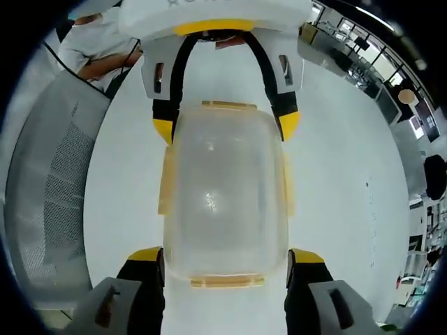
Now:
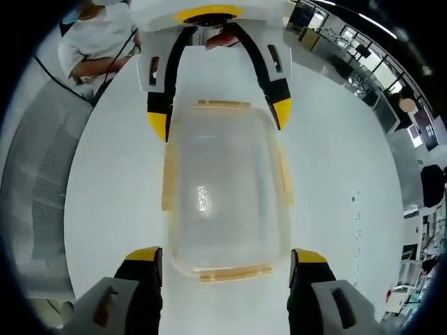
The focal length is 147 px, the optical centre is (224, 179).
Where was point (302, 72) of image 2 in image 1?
[304, 67]
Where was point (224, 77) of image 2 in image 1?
[238, 74]
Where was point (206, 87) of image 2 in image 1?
[223, 84]
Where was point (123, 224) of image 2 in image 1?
[157, 222]
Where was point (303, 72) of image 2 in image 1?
[305, 67]
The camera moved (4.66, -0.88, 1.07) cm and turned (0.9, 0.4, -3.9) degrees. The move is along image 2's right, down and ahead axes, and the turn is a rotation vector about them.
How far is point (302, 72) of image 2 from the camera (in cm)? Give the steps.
Same point in image 1: (304, 67)
Lens distortion: too large to triangulate
Depth ≈ 34.3 cm
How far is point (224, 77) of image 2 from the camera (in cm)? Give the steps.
Same point in image 1: (238, 74)
Lens distortion: too large to triangulate
Depth ≈ 26.9 cm
